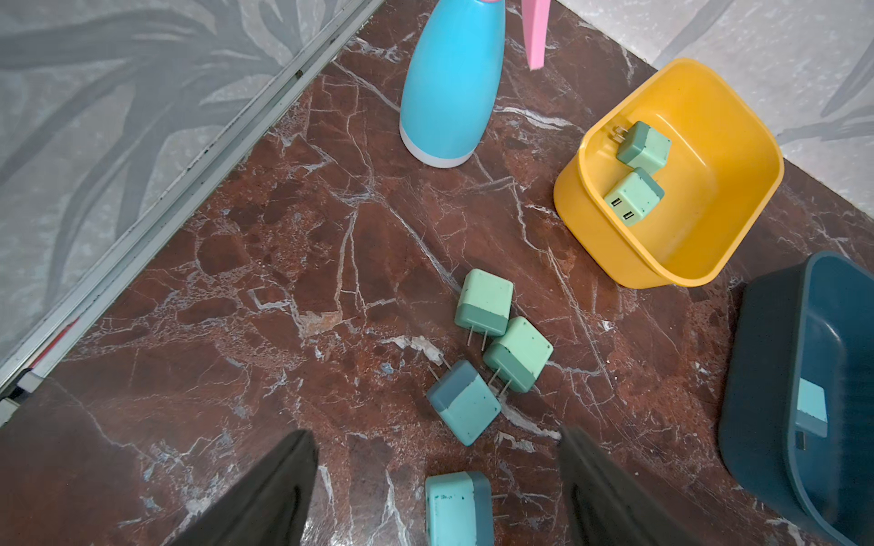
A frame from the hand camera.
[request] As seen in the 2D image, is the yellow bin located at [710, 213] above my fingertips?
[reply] Yes.
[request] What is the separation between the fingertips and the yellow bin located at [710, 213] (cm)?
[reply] 42.4 cm.
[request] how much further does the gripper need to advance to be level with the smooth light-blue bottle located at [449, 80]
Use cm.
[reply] 20.2 cm.
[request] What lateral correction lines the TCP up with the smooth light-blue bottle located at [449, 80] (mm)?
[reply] Right: 11 mm.
